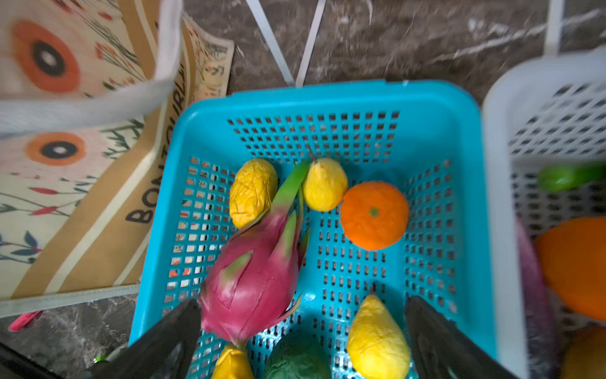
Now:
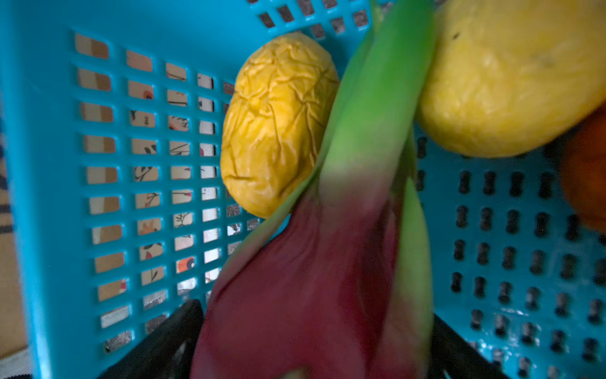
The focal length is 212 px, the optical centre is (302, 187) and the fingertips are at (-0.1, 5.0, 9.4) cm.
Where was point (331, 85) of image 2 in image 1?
[275, 179]
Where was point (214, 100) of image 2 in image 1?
[226, 179]
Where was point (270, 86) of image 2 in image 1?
[253, 179]
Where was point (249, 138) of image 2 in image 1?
[244, 197]
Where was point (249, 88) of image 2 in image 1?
[244, 179]
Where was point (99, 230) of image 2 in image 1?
[180, 223]
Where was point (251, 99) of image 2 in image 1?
[245, 183]
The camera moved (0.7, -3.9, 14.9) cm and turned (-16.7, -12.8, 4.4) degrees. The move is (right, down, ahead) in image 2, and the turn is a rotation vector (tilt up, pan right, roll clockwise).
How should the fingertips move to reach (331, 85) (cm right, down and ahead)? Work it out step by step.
In image 1: (275, 179)
Lens distortion: small, but non-square pixels can throw off triangulation
Depth by eye ≈ 9.2 cm
Right of the camera ≈ 1.3 cm
Down from the camera ≈ -4.2 cm
Offset = (right, down, depth) − fingertips = (1.3, -4.2, 9.2) − (-0.1, 5.0, 9.4) = (1.4, -9.2, -0.2) cm
Would closing now pinch that exact spot? no
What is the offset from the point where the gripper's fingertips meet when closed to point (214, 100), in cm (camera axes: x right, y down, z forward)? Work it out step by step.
In image 1: (226, 179)
Lens distortion: small
Without the rotation = (226, 179) rotated by (16.7, 12.8, -4.4) degrees = (271, 121)
Shift in x = 271 − 214 = 57 px
Pixels from centre = 271 − 302 = -31 px
Depth = (focal length × move right − pixels from centre × move ahead) / shift = (212 × 0.7 − (-31) × 14.9) / 57 = (148.4 − (-461.9)) / 57 = 610.3 / 57 = 10.7 cm
Right of the camera ≈ -4.5 cm
Down from the camera ≈ -4.1 cm
Offset = (right, down, depth) − fingertips = (-4.5, -4.1, 10.7) − (-0.1, 5.0, 9.4) = (-4.4, -9.1, 1.3) cm
Would closing now pinch that exact spot? no
